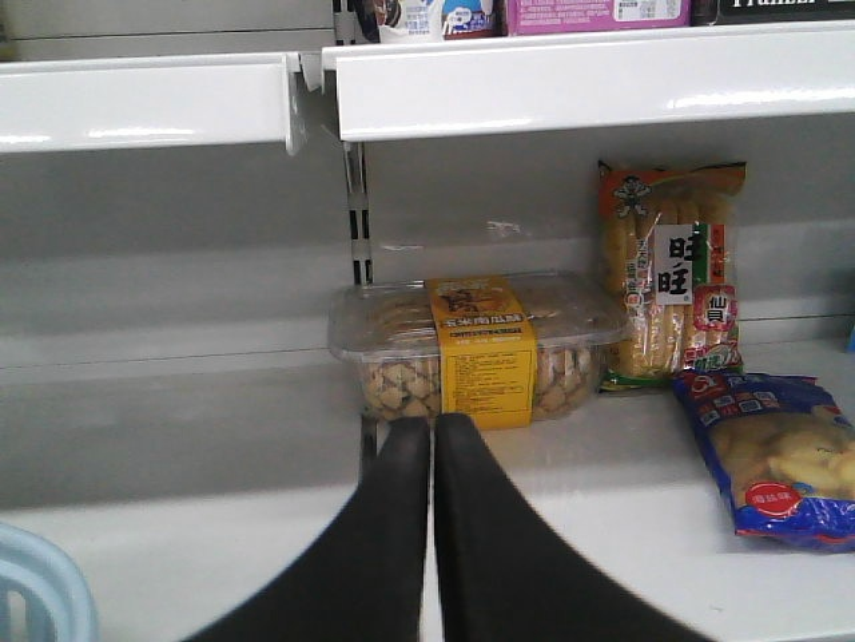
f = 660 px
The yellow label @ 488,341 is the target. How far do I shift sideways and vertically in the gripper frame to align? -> right: 4.8 cm, then down: 13.8 cm
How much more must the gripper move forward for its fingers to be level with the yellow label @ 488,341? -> 35.0 cm
